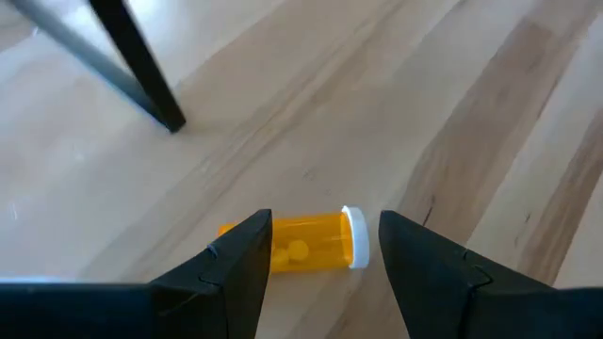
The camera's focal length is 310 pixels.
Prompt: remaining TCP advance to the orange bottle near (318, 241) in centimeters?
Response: approximately 1.4cm

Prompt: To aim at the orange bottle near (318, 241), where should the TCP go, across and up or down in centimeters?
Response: 0.4cm left and 1.6cm down

